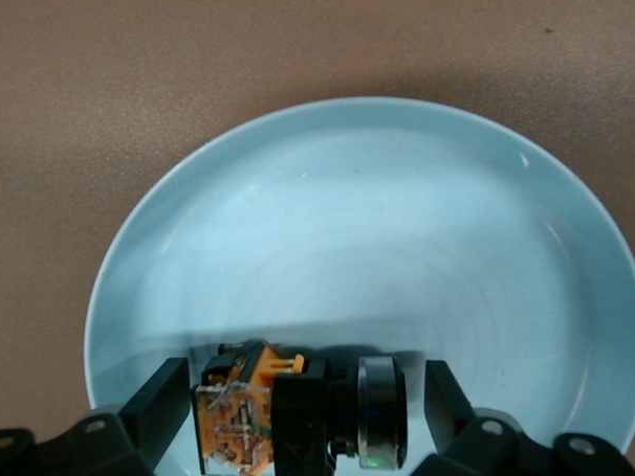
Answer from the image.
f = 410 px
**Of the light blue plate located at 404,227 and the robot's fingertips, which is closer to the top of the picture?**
the light blue plate located at 404,227

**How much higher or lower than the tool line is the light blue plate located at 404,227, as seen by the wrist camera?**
0.065 metres up

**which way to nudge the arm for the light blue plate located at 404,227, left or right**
right

